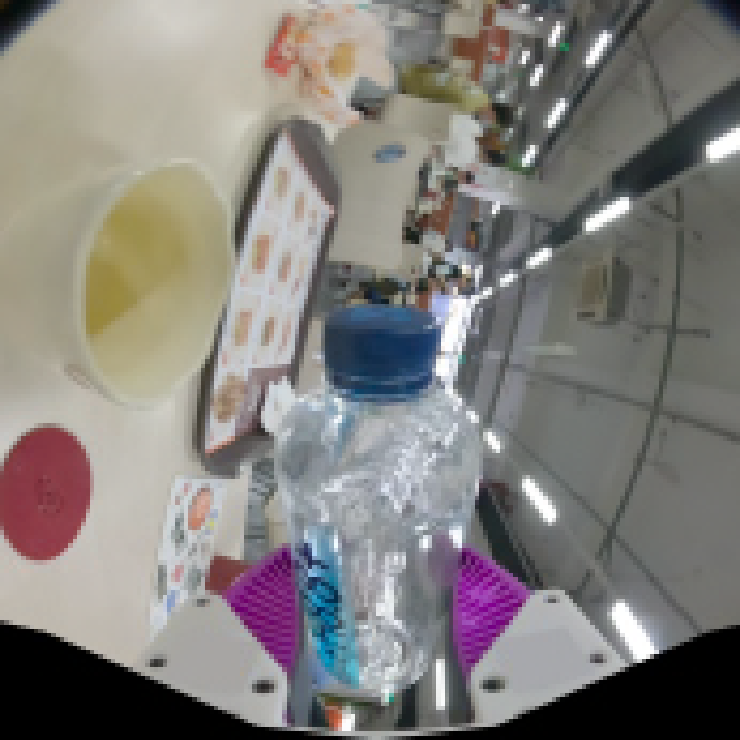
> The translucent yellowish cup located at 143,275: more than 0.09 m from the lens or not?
Yep
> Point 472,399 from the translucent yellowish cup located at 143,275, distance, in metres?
8.087 m
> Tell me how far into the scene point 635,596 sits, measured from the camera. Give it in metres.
2.272 m
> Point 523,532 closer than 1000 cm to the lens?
Yep
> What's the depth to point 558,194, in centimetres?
583.7 cm
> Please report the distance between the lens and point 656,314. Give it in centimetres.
310.3 cm
